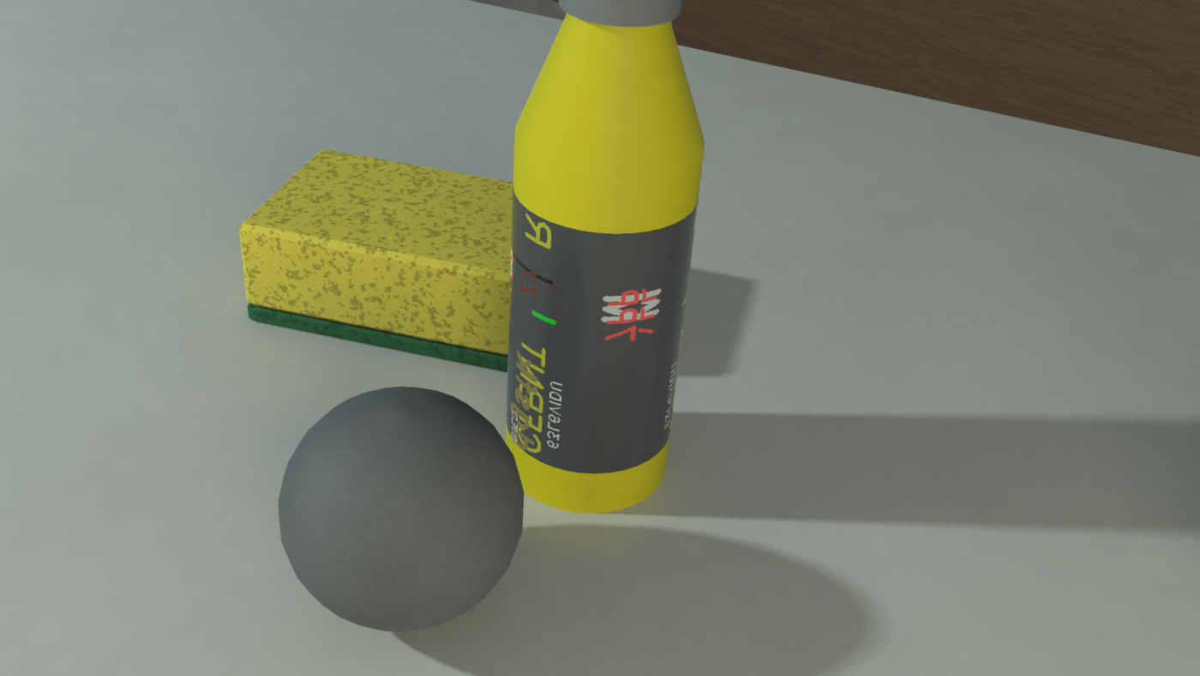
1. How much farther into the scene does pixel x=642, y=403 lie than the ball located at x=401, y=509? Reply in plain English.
6.2 cm, approximately.
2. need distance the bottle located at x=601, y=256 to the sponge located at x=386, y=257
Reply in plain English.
About 11.5 cm, straight-line.
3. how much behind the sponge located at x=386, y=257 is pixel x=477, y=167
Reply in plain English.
About 14.1 cm.
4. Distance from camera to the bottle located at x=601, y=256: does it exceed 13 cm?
yes
